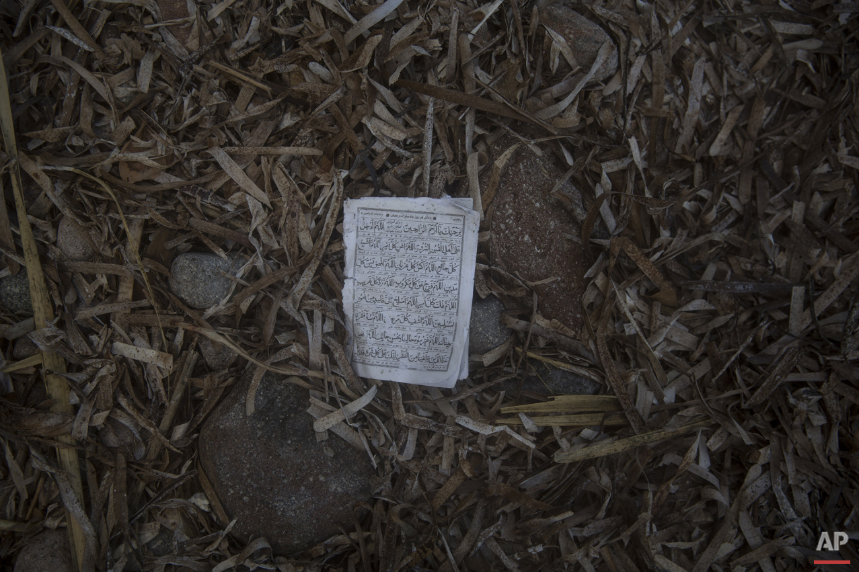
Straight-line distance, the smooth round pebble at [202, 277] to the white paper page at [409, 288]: 13.3 centimetres.
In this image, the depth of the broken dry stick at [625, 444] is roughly 31.7 centimetres.
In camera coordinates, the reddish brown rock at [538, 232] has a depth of 32.2 centimetres.
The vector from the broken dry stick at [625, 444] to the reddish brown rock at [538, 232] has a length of 14.9 centimetres.
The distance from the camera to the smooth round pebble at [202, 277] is 31.1 centimetres.
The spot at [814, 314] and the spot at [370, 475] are 32.1 centimetres apart.
